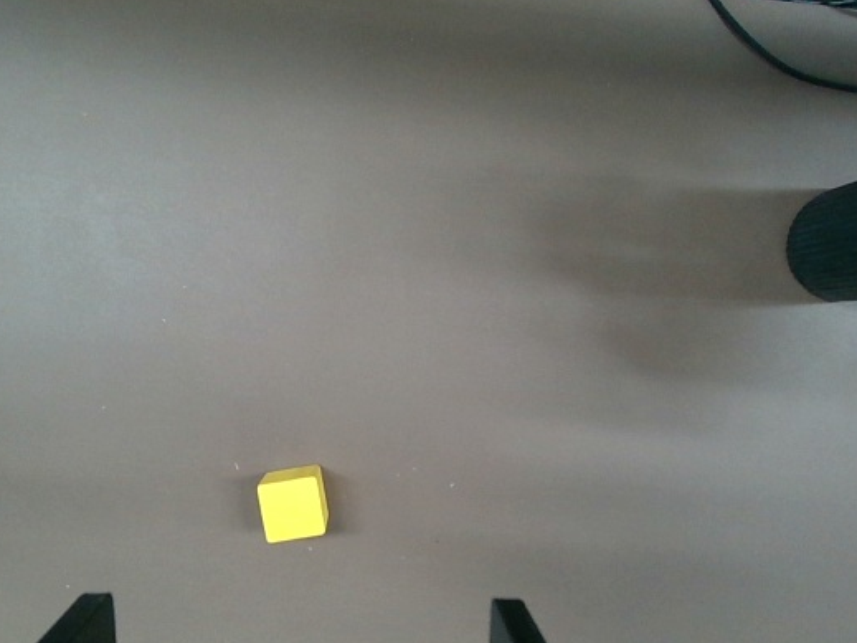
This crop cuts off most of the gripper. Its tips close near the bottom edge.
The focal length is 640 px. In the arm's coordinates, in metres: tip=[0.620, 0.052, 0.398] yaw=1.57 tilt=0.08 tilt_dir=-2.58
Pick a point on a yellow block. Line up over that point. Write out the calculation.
Yellow block: at (293, 503)
Going straight down, the gripper lands at: (353, 426)
Error right in the picture ≈ -0.048 m
Error up in the picture ≈ -0.056 m
Picture right, in the arm's axes = (cos(yaw), sin(yaw)) = (cos(1.57), sin(1.57)) = (0.001, 1.000)
Picture up, in the arm's axes = (-sin(yaw), cos(yaw)) = (-1.000, 0.001)
Move = error right × picture right + error up × picture up = -0.048 × (0.001, 1.000) + (-0.056) × (-1.000, 0.001) = (0.056, -0.048) m
Goal = tip + move = (0.620, 0.052) + (0.056, -0.048) = (0.676, 0.004) m
Length of the move = √(0.056² + (-0.048)²) = 0.074 m
Lined up already (within 0.02 m)? 0.074 ≥ 0.02, so no
